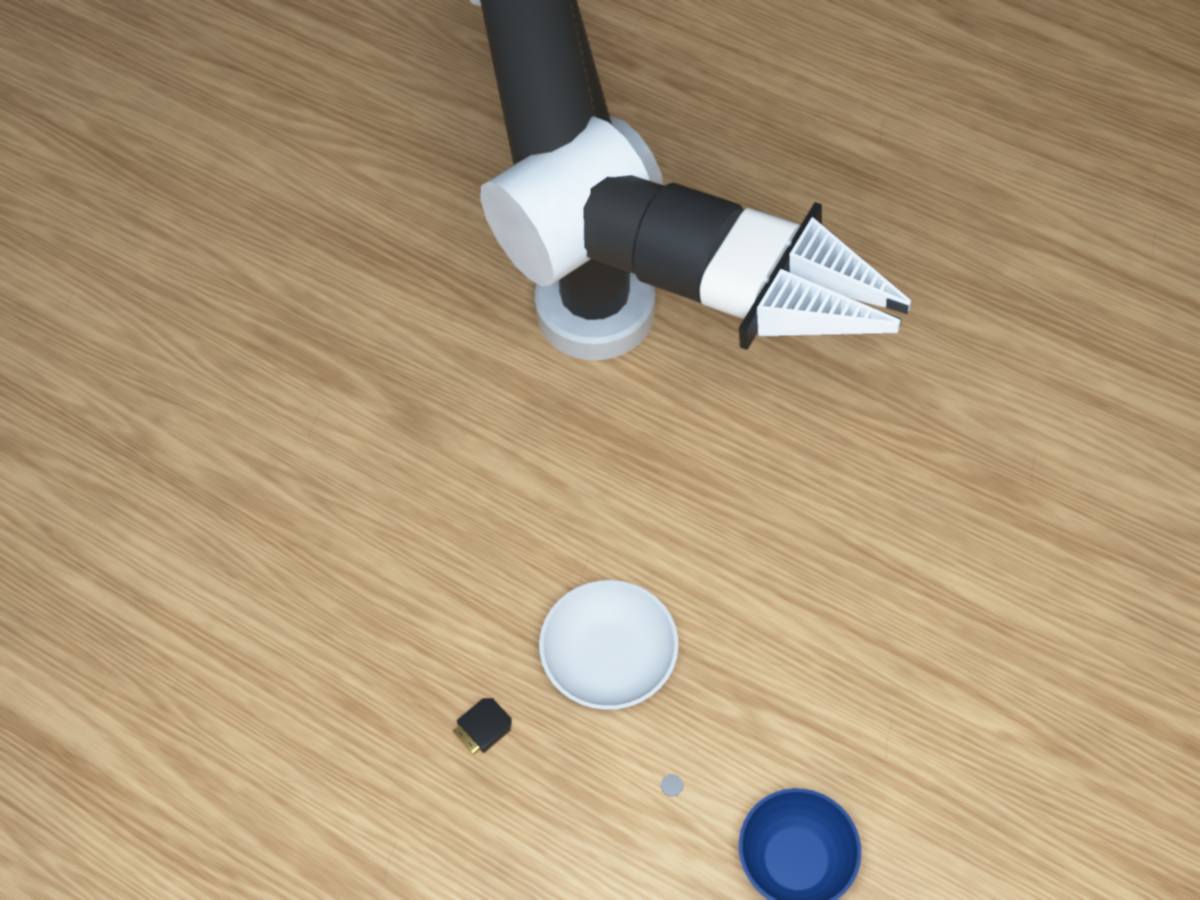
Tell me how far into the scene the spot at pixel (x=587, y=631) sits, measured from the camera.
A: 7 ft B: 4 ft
B
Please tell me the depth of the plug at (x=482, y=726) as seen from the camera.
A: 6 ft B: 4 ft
B
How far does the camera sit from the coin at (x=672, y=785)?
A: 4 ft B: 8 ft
A
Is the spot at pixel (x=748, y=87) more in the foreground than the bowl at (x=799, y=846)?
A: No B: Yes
A
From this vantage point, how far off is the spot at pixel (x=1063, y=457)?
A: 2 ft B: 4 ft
B
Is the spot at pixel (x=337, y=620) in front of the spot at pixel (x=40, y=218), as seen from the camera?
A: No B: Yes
B
